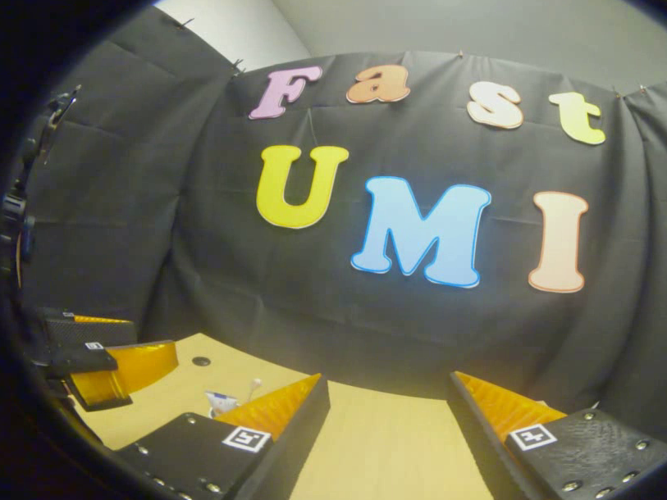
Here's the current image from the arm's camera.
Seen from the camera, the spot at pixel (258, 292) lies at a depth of 83.3 cm.
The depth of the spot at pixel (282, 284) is 80.4 cm.
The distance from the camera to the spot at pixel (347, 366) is 70.3 cm.
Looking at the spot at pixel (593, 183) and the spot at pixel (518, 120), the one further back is the spot at pixel (518, 120).
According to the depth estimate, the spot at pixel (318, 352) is 74.0 cm from the camera.
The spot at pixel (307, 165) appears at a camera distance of 82.2 cm.
